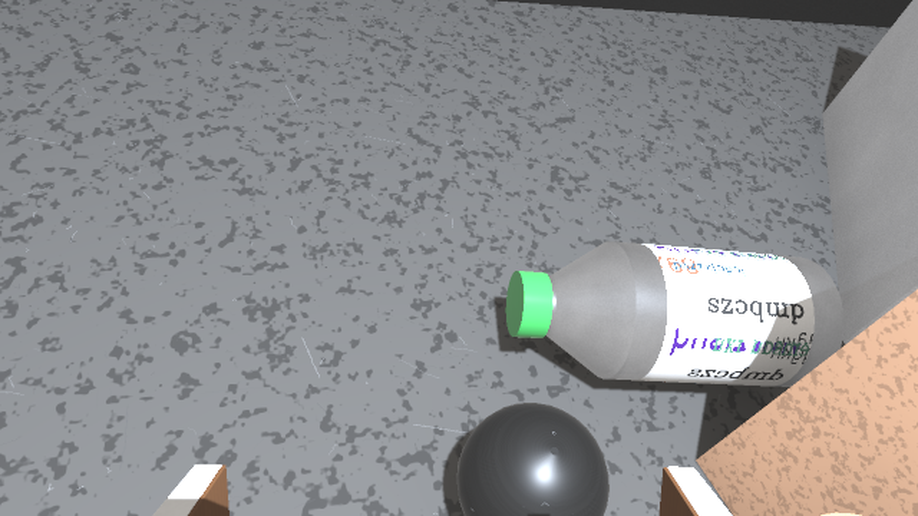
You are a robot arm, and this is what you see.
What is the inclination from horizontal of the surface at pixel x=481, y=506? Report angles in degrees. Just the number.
70

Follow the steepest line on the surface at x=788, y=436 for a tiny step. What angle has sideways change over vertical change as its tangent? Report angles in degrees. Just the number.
0

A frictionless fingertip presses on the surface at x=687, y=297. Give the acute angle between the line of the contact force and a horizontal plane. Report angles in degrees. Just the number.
68

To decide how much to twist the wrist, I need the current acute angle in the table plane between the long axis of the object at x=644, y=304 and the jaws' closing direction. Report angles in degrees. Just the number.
3

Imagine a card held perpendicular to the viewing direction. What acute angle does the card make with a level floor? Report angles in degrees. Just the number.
40

